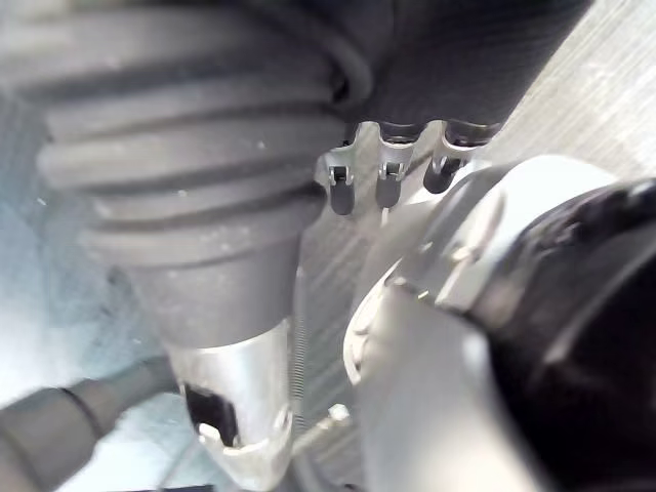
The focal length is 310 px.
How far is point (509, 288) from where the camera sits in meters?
0.099

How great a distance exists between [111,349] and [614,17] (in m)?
1.214

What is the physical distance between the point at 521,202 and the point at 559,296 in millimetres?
103

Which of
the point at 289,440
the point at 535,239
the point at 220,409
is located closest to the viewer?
the point at 220,409

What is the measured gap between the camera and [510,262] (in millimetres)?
138

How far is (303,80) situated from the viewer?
50 millimetres

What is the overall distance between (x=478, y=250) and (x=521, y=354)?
8.9 cm

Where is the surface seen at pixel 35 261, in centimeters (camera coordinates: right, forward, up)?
(-77.7, 84.0, -0.8)

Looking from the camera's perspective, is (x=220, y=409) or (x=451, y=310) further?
(x=451, y=310)

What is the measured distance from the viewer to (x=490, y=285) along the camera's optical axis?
0.126 m

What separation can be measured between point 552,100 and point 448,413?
0.564 m

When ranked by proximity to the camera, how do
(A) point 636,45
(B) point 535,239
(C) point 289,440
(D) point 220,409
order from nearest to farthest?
(D) point 220,409 → (C) point 289,440 → (B) point 535,239 → (A) point 636,45

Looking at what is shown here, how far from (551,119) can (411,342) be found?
1.734 ft

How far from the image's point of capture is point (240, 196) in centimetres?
4.7

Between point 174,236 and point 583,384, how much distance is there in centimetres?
8.5

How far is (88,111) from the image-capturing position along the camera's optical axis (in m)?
0.039

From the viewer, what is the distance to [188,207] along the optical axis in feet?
0.147

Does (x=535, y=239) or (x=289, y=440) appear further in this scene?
(x=535, y=239)

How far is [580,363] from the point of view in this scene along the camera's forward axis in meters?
0.067

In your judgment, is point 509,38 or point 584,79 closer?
point 509,38

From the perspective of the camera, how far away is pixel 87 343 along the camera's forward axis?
84.7 centimetres

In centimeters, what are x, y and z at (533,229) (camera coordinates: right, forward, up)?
(9.2, 13.4, 1.3)

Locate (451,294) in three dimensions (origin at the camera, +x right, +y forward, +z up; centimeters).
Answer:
(6.8, 16.0, -1.8)
